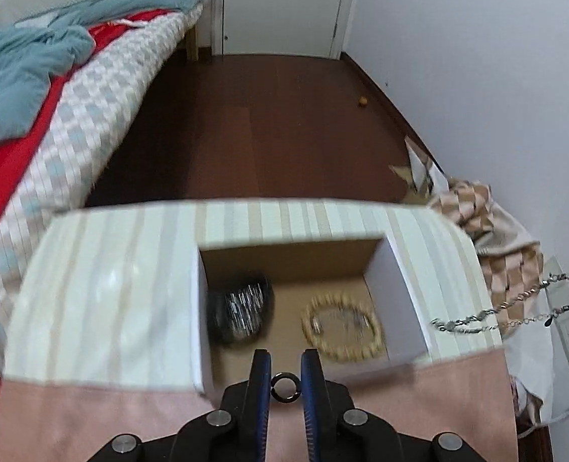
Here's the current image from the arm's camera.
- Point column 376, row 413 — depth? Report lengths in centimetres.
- roughly 23.2 centimetres
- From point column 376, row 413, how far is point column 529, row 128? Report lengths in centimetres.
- roughly 90.2 centimetres
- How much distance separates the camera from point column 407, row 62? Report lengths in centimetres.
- roughly 127.0 centimetres
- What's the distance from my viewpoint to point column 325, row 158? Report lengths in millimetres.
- roughly 1195 millimetres
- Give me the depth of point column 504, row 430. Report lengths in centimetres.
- roughly 21.8 centimetres
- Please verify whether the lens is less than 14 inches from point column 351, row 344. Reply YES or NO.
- YES
